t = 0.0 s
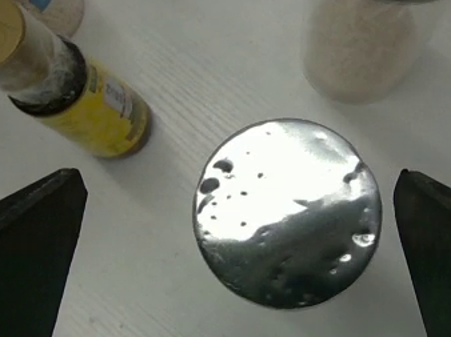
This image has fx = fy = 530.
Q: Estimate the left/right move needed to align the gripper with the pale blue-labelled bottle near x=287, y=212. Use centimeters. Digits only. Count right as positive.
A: 1.5
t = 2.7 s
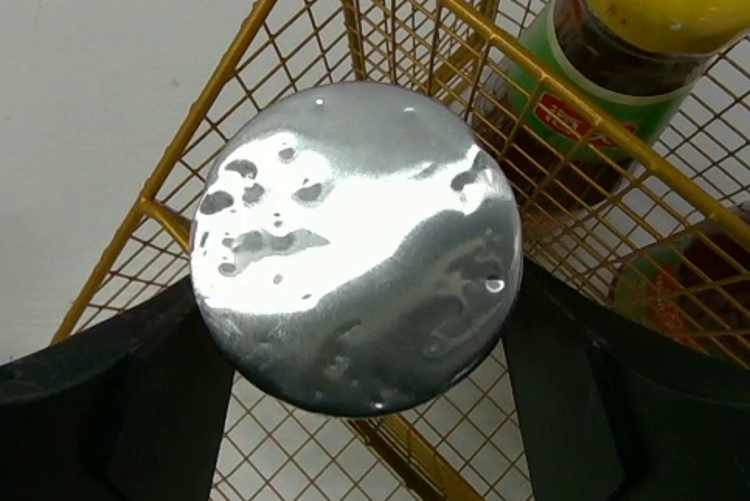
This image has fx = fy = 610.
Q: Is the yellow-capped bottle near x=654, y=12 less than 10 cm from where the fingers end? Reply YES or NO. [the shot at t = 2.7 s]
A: YES
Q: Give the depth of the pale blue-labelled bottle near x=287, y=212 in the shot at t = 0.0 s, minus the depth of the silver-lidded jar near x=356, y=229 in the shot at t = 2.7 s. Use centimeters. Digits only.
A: 5.4
